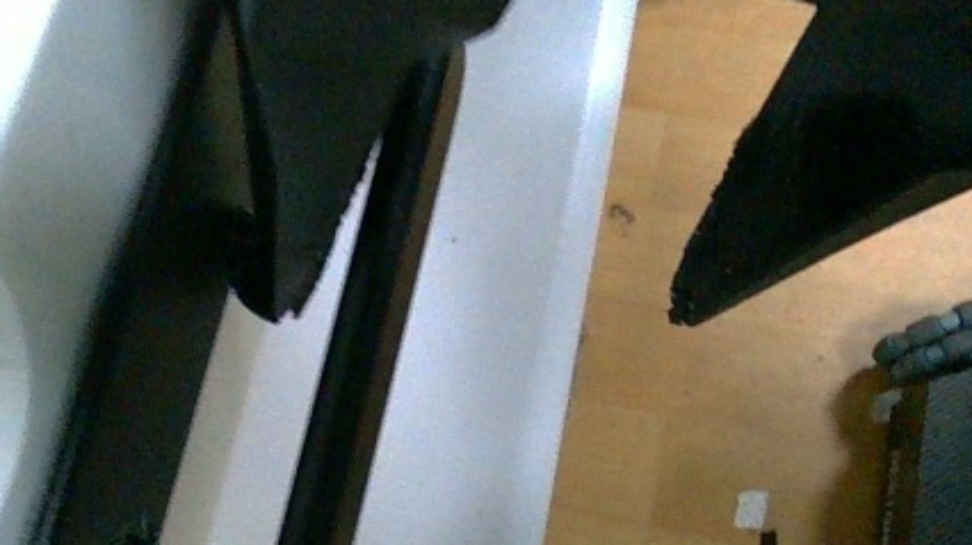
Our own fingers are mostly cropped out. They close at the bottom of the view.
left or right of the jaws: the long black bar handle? It's left for the long black bar handle.
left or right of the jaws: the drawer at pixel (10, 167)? It's left for the drawer.
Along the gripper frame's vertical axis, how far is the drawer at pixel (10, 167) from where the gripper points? It's 41 millimeters up in the gripper's frame.
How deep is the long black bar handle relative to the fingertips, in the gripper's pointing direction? I'd say 10 millimeters.
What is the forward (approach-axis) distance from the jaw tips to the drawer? About 6 millimeters along the axis.
